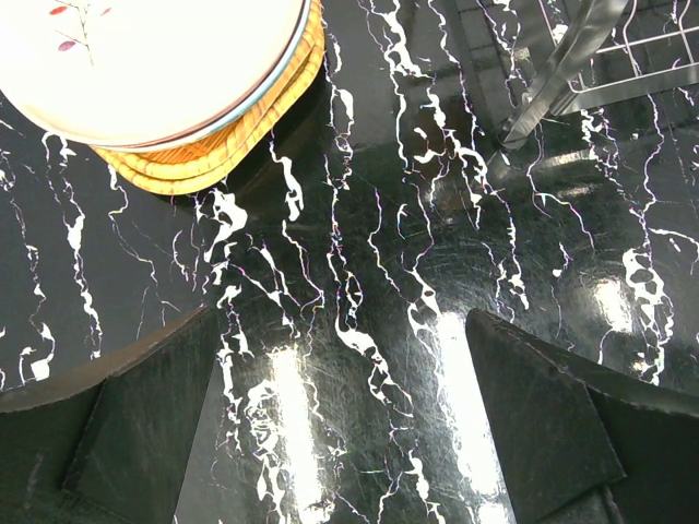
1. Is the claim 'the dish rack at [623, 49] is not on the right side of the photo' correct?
No
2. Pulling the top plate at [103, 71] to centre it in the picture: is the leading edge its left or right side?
Right
